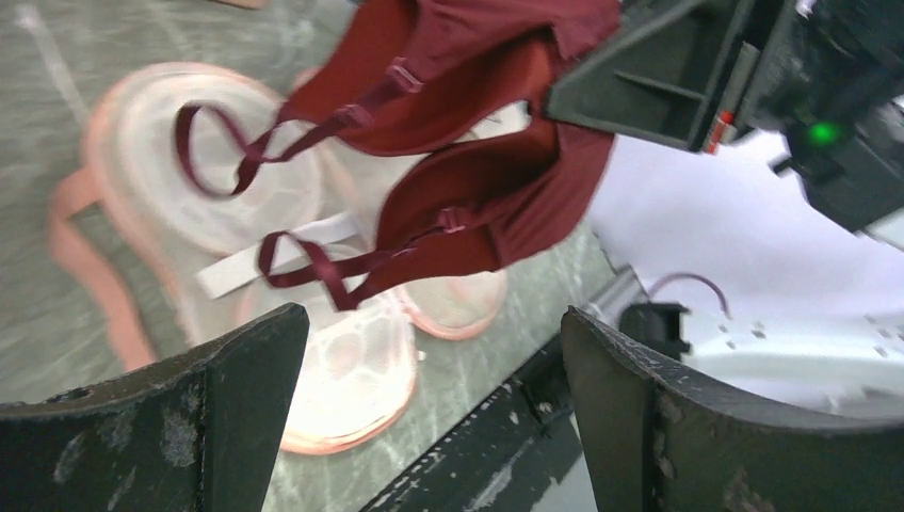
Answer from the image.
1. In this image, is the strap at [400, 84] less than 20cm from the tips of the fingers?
Yes
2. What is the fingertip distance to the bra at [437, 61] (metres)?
0.107
